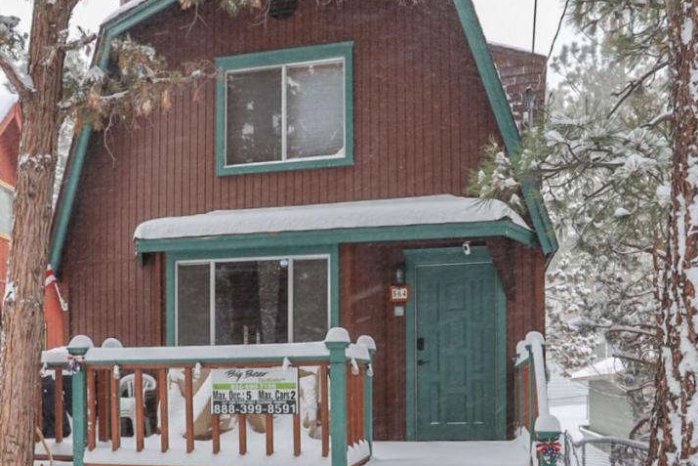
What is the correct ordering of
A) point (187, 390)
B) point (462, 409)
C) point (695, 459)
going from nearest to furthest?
point (695, 459)
point (187, 390)
point (462, 409)

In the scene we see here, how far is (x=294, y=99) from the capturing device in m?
8.98

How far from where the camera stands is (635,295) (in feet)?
49.3

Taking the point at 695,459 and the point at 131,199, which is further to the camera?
the point at 131,199

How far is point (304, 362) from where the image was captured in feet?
18.8

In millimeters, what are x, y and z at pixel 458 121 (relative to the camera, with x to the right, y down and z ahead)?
(1116, -1133, 8342)

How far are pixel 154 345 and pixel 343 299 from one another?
224 centimetres

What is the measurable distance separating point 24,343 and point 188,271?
2.88 metres

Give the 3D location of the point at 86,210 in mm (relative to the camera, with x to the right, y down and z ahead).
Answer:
(-3035, -256, 9442)

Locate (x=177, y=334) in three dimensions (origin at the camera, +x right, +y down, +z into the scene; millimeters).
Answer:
(-1859, 1101, 8807)

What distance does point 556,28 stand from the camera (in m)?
4.49

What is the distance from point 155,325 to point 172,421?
2.04 meters

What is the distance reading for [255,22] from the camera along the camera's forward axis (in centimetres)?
909

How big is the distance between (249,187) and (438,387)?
2948mm

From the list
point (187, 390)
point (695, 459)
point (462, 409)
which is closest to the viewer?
point (695, 459)

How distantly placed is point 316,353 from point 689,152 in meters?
3.52

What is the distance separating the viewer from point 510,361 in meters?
8.07

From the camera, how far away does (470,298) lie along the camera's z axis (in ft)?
27.7

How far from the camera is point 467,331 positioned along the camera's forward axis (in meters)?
8.38

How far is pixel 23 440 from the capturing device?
6.15 metres

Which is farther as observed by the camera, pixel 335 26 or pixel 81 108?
pixel 335 26

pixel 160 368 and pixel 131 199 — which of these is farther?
pixel 131 199

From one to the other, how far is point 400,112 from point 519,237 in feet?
6.14
